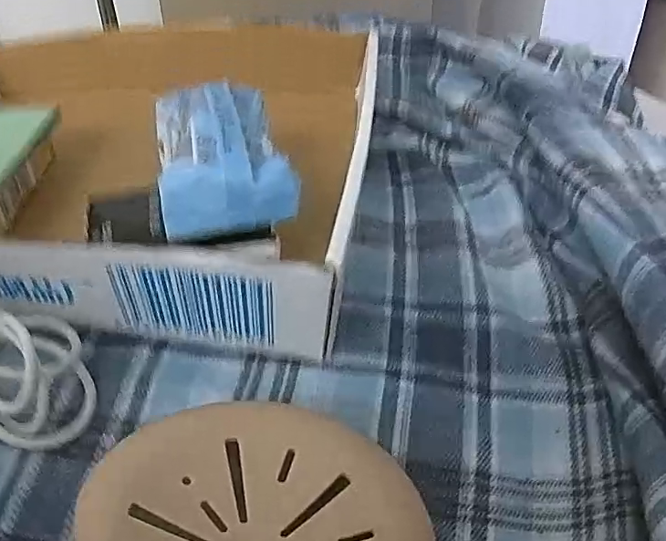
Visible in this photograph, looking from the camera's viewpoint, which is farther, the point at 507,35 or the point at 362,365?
the point at 507,35

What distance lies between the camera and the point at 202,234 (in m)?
0.164

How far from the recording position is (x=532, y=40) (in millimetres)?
390

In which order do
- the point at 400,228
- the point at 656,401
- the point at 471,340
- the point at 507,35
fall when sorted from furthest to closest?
the point at 507,35, the point at 400,228, the point at 471,340, the point at 656,401

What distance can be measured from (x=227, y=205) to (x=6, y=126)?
0.443 feet

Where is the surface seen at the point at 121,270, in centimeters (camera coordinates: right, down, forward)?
(-6.0, -0.1, 15.3)

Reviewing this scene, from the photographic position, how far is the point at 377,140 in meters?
0.270

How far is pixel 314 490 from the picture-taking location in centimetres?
11.1

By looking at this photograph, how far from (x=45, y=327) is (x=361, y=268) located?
114 millimetres

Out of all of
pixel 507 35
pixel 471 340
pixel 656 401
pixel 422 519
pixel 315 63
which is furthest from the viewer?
pixel 507 35

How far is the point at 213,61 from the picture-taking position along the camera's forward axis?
292 millimetres

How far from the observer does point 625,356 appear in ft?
0.547

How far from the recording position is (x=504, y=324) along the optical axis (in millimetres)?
188

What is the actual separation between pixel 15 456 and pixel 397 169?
0.195 metres

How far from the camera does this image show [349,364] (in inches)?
6.80

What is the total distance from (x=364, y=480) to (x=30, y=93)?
12.60 inches

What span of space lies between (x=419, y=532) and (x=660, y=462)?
0.080 m

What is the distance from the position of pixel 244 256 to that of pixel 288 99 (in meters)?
0.173

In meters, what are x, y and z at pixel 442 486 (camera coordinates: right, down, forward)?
(0.031, 0.058, 0.144)

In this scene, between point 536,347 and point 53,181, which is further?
point 53,181

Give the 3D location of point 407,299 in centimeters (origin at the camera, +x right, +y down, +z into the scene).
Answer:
(2.6, 1.0, 19.6)

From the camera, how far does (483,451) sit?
0.153 meters

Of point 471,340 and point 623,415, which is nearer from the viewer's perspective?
point 623,415
